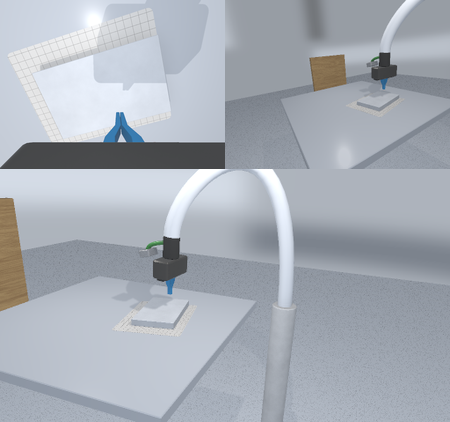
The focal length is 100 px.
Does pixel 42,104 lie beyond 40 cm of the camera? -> no
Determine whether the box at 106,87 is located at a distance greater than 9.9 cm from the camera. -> yes
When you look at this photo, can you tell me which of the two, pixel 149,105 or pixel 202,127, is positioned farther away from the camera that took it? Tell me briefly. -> That's pixel 202,127.
